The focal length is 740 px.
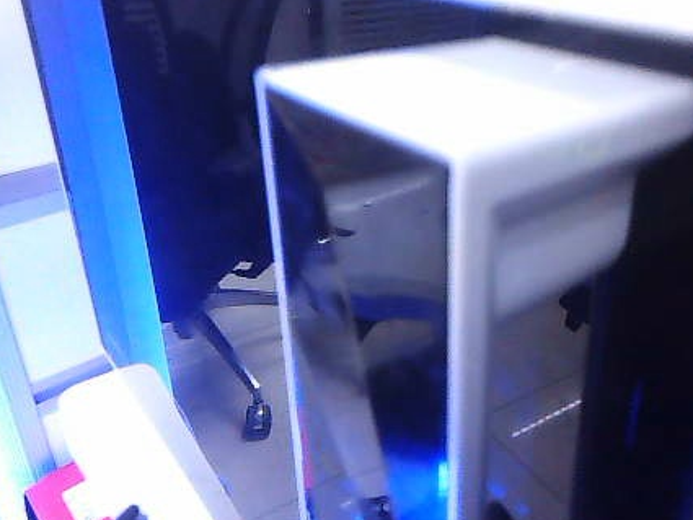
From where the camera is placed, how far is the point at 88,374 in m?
0.618

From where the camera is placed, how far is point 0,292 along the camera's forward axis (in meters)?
0.551

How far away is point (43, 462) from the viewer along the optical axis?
603 millimetres

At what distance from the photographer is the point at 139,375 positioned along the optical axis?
43.9cm

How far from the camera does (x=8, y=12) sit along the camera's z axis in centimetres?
51.1

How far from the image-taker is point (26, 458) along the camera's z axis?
1.934 feet

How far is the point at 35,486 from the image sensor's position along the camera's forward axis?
57.6 centimetres

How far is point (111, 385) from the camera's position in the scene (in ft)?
1.455

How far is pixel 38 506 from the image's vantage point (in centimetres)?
55.5
